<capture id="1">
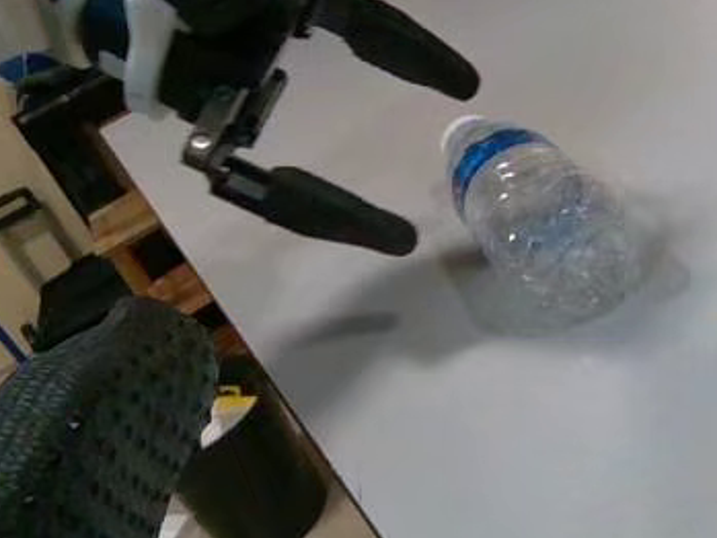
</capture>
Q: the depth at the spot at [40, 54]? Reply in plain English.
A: Relative to the camera, the spot at [40, 54] sits at a depth of 34.7 centimetres.
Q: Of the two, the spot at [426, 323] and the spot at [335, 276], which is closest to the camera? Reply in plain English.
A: Of the spot at [426, 323] and the spot at [335, 276], nearest the camera position is the spot at [426, 323].
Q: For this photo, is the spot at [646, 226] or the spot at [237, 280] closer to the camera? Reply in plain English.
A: Of the two, the spot at [646, 226] and the spot at [237, 280], the one nearest the camera is the spot at [646, 226].
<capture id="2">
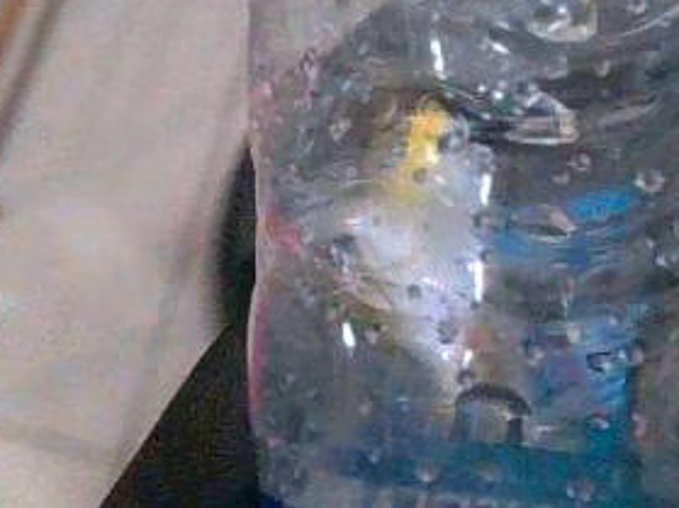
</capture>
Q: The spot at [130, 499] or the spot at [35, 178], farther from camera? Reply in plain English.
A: Of the spot at [130, 499] and the spot at [35, 178], the more remote from the camera is the spot at [35, 178].
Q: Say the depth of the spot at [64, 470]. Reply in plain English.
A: In camera coordinates, the spot at [64, 470] has a depth of 61.4 centimetres.
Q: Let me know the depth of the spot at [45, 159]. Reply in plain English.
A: From the viewpoint of this photo, the spot at [45, 159] is 66.8 centimetres away.
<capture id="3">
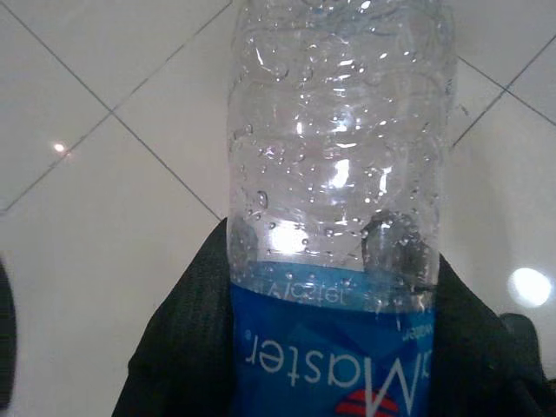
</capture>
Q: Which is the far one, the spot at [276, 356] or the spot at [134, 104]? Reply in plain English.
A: Of the spot at [276, 356] and the spot at [134, 104], the more distant from the viewpoint is the spot at [134, 104].
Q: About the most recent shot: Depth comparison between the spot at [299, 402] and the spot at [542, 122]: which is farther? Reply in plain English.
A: Of the spot at [299, 402] and the spot at [542, 122], the one with the larger depth is the spot at [542, 122].
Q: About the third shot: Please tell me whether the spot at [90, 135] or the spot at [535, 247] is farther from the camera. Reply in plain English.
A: Comparing the spot at [535, 247] and the spot at [90, 135], the more distant object is the spot at [90, 135].
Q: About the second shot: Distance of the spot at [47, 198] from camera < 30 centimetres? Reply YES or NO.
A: NO
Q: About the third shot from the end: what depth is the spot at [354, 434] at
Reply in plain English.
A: Measured from the camera, the spot at [354, 434] is 29.9 centimetres away.
